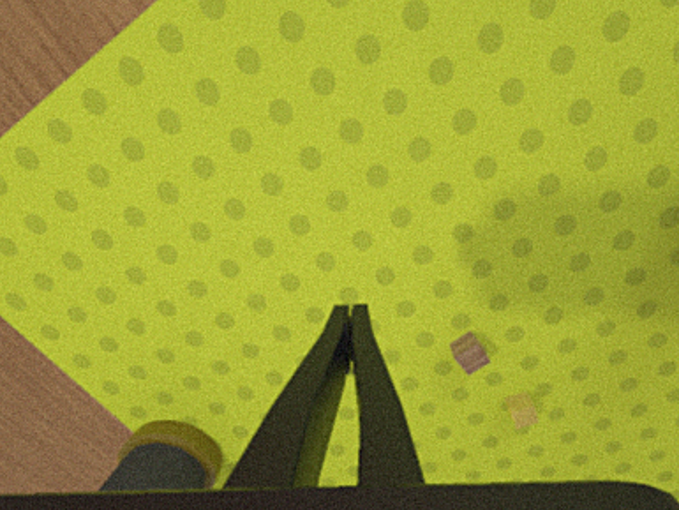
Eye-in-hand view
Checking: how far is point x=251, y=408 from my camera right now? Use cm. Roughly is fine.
32
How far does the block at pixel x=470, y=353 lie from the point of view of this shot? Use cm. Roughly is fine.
25
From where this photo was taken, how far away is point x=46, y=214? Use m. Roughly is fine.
0.28
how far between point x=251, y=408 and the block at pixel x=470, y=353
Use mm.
203
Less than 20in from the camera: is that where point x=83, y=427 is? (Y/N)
N
